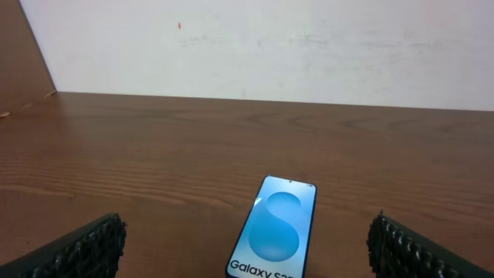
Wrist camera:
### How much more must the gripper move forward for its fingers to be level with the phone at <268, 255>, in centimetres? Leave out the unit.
10.7

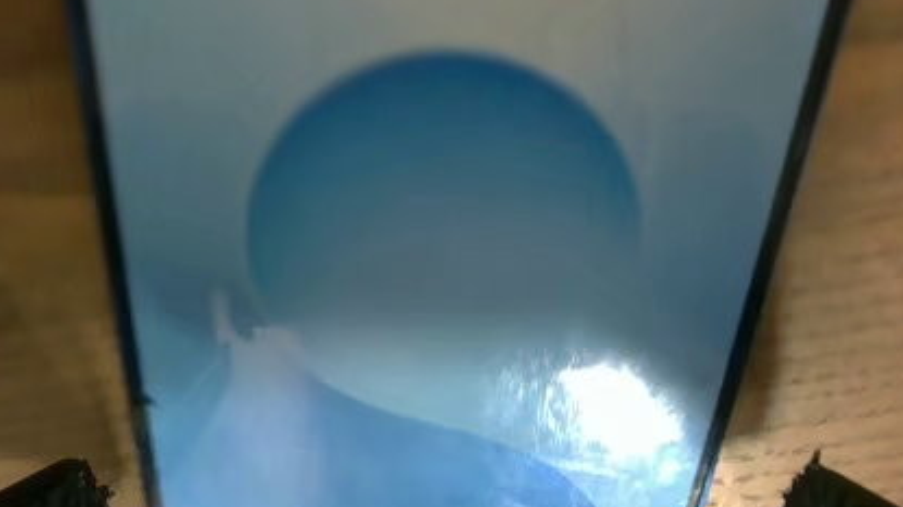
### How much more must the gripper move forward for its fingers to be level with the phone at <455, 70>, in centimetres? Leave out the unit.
0.6

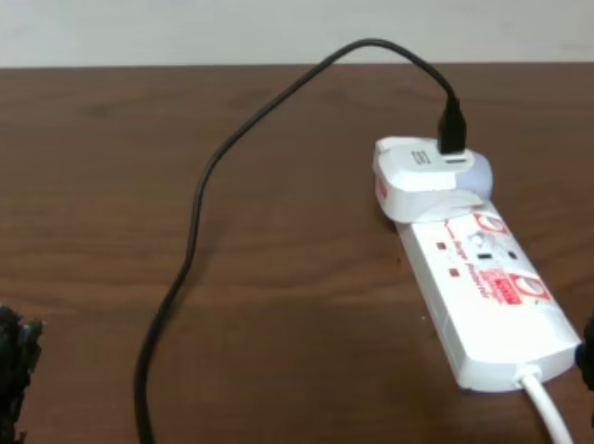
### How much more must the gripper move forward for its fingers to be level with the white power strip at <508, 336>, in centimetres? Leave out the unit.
13.7

